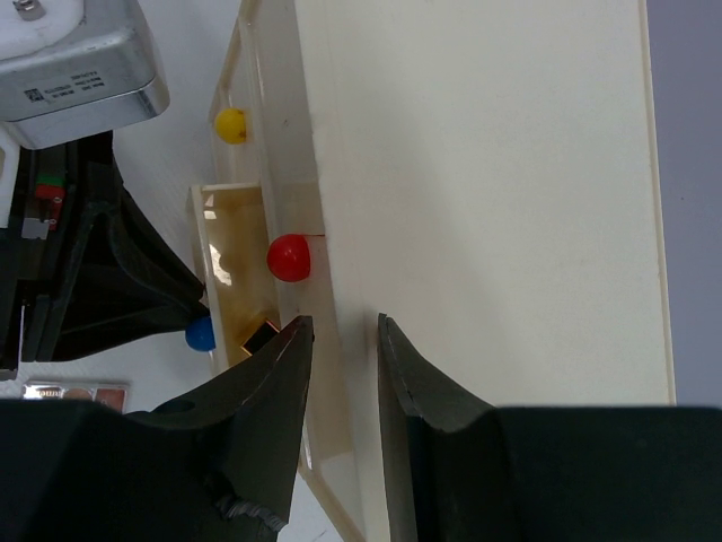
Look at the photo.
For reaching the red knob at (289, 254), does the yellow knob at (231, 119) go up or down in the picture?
down

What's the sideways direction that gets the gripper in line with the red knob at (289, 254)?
left

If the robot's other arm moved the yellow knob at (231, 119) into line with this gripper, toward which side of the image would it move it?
right

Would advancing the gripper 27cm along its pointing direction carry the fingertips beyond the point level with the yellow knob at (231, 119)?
Yes

